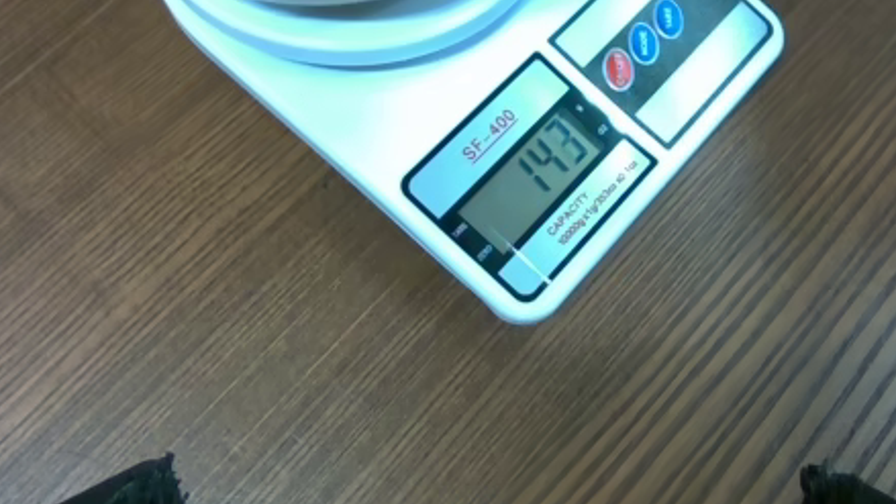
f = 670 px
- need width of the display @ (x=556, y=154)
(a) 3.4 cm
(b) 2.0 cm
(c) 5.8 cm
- b
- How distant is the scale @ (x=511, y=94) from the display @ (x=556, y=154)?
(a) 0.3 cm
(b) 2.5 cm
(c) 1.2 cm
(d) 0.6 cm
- b
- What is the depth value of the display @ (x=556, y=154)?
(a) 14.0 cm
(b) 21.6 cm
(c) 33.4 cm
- b
